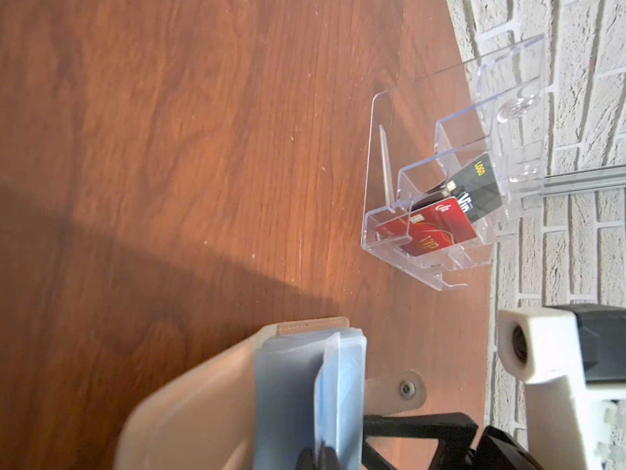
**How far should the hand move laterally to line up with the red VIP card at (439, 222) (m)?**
Right 0.085 meters.

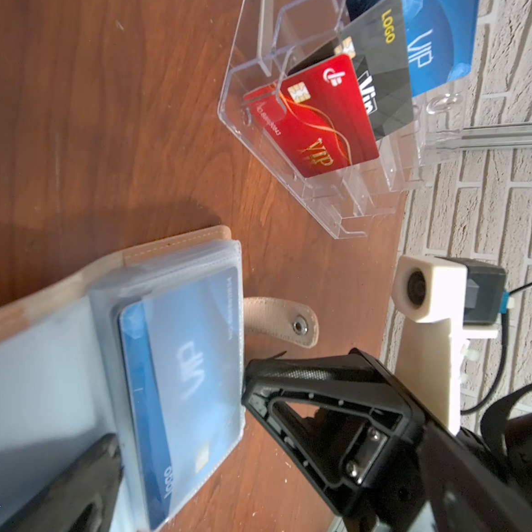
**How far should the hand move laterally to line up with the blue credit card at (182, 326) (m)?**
Left 0.033 meters.

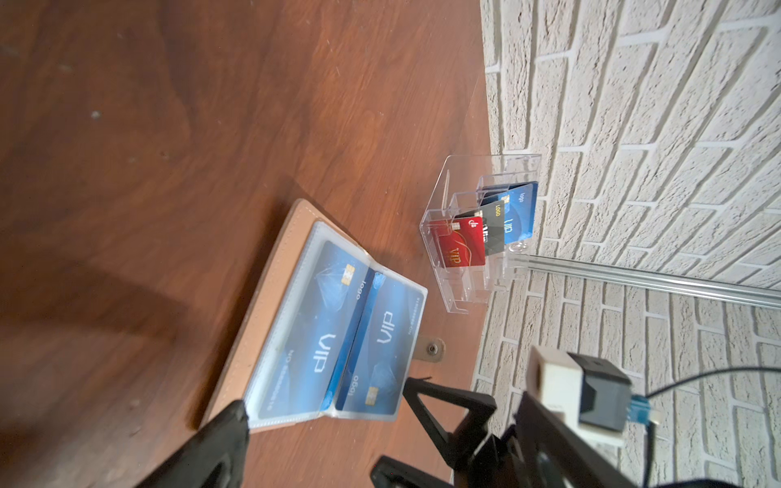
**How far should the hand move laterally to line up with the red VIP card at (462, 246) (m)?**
Right 0.091 meters.

